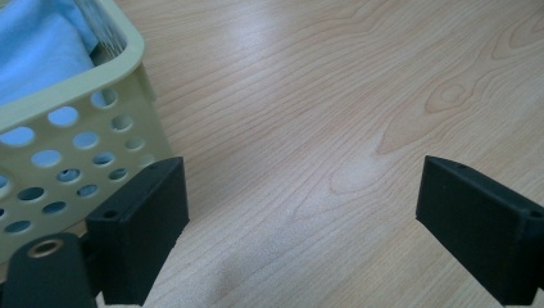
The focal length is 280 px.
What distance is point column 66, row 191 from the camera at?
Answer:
126 millimeters.
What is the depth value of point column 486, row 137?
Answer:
187 millimeters.
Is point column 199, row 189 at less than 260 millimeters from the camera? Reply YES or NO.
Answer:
YES.
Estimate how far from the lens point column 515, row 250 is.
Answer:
63 millimeters.
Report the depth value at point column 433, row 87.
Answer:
214 millimeters.
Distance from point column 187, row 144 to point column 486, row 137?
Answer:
200 millimeters.
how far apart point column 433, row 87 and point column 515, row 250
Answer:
181 millimeters.
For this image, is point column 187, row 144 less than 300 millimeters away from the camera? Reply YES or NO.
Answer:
YES.
